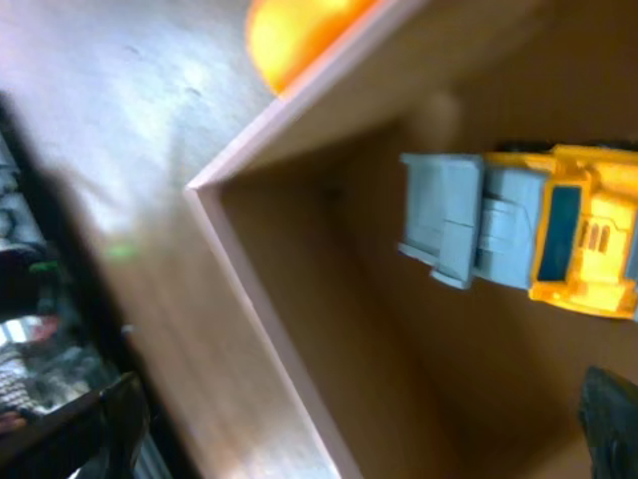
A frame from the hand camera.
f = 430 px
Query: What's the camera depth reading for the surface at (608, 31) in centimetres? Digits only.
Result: 18.0
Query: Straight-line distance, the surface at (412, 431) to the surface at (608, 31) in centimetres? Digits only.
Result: 20.9
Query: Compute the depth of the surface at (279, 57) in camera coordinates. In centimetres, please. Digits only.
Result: 20.7
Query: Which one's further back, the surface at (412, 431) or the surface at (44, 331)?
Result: surface at (44, 331)
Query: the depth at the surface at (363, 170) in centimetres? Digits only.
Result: 25.5
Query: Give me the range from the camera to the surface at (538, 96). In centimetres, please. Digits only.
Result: 19.9
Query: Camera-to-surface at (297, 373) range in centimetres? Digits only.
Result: 17.7
